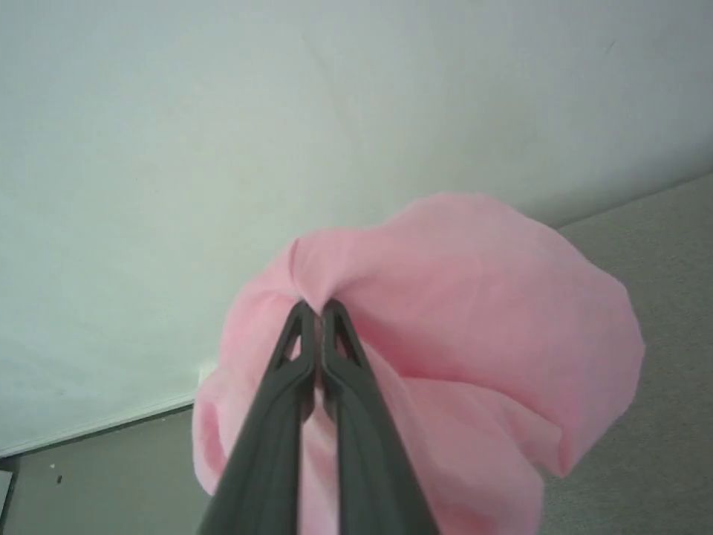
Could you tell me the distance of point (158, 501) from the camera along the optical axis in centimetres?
80.5

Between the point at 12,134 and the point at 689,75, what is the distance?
64.8 cm

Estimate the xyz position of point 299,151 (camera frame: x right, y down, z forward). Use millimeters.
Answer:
(-58, -118, 366)

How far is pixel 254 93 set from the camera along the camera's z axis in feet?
1.015

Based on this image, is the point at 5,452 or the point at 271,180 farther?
the point at 5,452

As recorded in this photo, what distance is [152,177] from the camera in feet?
1.195

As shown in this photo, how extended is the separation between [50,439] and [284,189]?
3.850ft

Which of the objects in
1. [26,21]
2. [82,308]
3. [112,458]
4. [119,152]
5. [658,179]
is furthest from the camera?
[112,458]

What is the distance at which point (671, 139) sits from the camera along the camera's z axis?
1.379 ft

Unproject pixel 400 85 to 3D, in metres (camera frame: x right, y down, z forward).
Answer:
(0.039, -0.163, 0.324)

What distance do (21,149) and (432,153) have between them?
40.8cm

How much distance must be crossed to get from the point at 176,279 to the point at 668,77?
622mm

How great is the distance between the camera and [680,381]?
0.284m

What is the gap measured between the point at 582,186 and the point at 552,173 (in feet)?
0.185

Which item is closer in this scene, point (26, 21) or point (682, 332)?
point (26, 21)

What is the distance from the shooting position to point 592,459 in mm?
278

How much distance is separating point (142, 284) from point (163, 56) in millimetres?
345

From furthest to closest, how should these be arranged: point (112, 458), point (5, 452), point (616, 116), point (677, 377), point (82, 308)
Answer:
point (5, 452)
point (112, 458)
point (82, 308)
point (616, 116)
point (677, 377)

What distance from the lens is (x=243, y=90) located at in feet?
1.003

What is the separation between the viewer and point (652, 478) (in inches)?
10.17

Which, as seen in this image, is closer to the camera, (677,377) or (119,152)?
(677,377)

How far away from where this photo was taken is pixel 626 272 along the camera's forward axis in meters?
0.350

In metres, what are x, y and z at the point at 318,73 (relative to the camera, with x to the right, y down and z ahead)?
(-0.032, -0.165, 0.304)
